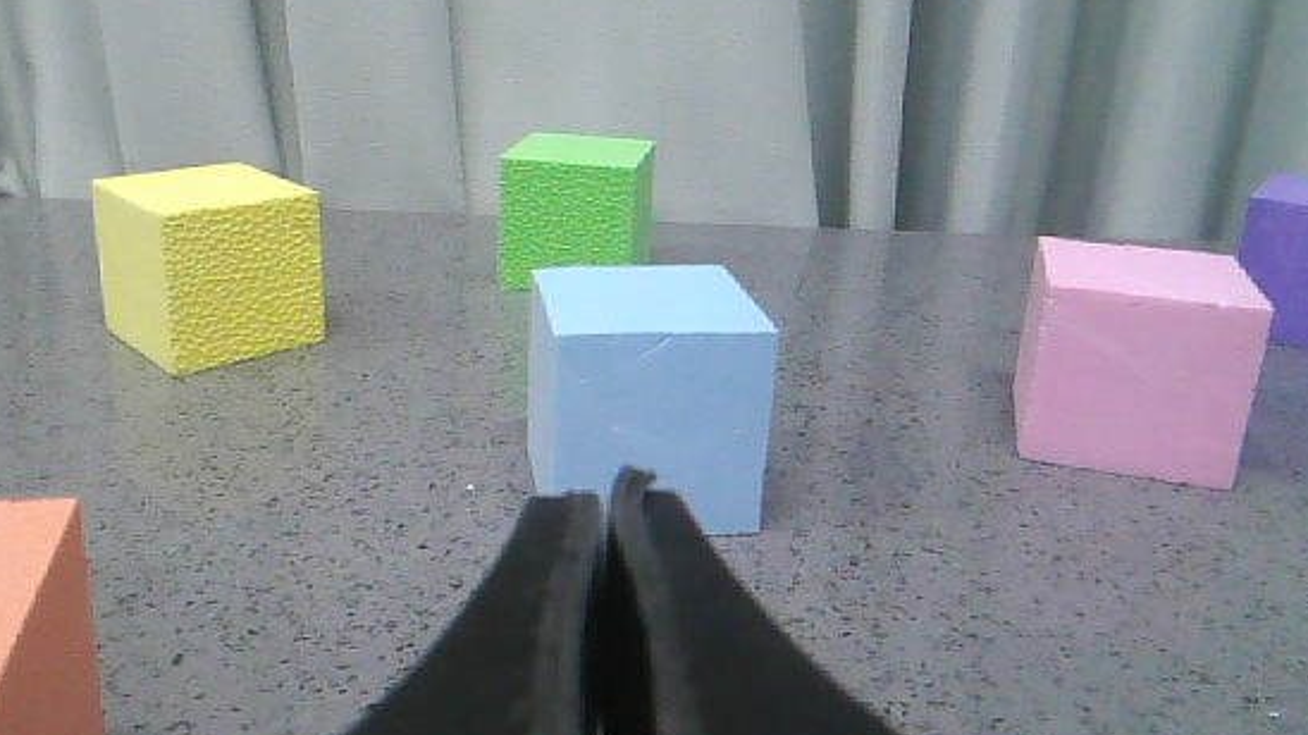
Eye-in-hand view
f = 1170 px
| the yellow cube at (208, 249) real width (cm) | 8.5 |
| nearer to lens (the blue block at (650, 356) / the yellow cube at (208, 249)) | blue block |
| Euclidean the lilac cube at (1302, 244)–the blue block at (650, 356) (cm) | 32.4 |
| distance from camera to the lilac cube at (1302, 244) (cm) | 47.8 |
